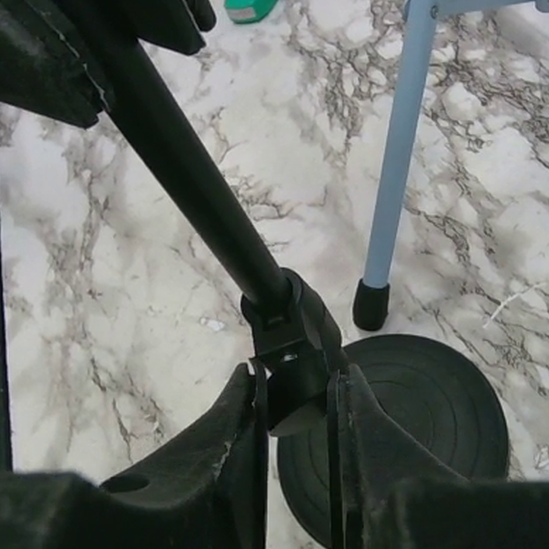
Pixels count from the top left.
The lateral shift required before the jaws line up with the light-blue rack leg located at <395, 147> is 3.7 cm to the right.
The camera's distance to the light-blue rack leg located at <395, 147> comes out to 26.0 cm.
Along the gripper's pointing direction, the black pole located at <191, 160> lies ahead of the fingertips by 1.1 cm.
Relative to the gripper, the black pole located at <191, 160> is on the left.
